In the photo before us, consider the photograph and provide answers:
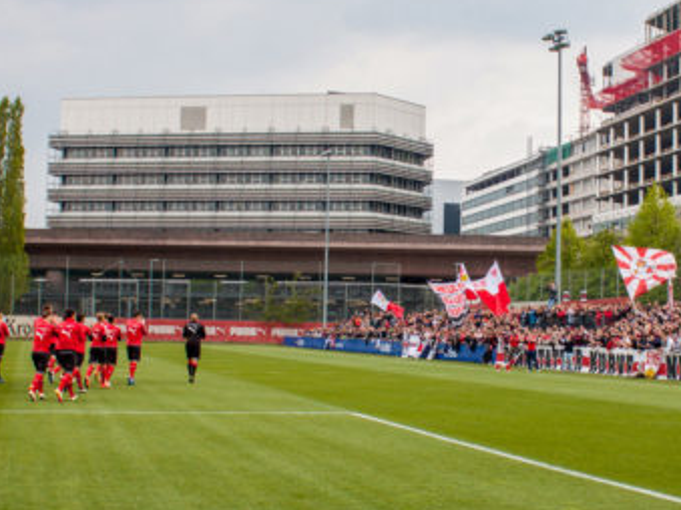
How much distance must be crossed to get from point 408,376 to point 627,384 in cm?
771

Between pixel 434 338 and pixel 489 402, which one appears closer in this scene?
pixel 489 402

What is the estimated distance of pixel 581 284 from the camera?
181 ft

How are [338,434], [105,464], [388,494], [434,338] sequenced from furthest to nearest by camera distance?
[434,338]
[338,434]
[105,464]
[388,494]

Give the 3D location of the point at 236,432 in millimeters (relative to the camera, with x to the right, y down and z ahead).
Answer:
(-1657, 2844, 14192)

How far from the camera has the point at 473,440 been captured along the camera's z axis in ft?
44.4

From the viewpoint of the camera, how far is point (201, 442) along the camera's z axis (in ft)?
42.5

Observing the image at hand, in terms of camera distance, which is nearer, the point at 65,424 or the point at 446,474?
the point at 446,474

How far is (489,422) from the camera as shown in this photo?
1623 cm

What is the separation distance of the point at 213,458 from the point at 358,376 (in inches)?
797

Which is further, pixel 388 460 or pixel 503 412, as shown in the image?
pixel 503 412

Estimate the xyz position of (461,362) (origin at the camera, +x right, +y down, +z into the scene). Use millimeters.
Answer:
(6678, 5957, 48563)

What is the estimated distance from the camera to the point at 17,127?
78.3 m

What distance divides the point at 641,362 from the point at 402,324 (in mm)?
31928

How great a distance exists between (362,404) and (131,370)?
26.6ft

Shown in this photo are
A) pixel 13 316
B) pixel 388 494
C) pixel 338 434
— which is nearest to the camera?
pixel 388 494

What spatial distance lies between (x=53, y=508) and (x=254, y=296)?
237 feet

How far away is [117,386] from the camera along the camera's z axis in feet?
80.1

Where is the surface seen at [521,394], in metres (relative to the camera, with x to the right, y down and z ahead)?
(4.86, 3.76, 23.45)

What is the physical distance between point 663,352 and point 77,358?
23082mm

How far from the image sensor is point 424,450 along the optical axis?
1232cm

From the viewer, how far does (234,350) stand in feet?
190

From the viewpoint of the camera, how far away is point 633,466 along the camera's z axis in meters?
11.0
